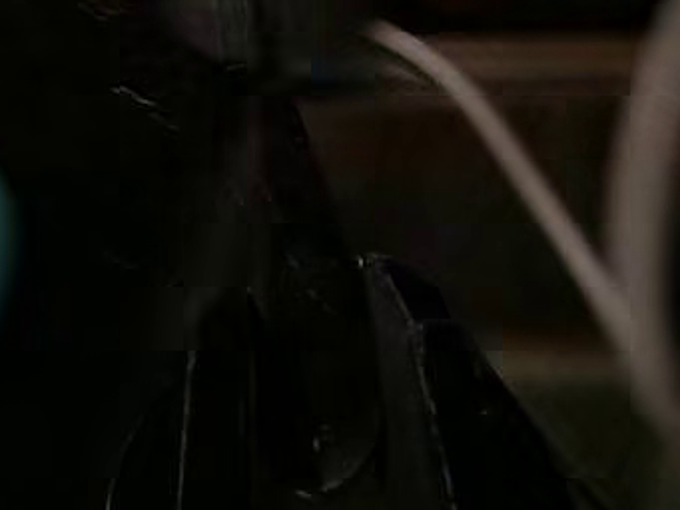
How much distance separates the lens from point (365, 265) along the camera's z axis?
0.108 m

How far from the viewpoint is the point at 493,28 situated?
1.369 feet

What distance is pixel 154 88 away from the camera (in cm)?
36.7

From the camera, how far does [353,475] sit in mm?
89

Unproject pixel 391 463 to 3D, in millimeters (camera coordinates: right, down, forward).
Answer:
(5, 20, 80)

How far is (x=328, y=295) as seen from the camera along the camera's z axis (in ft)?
0.341

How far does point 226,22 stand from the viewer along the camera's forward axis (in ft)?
1.012

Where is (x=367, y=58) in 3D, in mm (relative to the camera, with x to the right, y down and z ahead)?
(13, -93, 378)

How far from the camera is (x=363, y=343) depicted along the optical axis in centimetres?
9.9

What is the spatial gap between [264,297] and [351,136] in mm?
299

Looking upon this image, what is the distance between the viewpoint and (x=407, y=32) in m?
0.385

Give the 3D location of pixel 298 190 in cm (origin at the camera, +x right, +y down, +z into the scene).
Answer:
(-0.7, -1.0, 12.4)

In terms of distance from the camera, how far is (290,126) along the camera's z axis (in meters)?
0.146
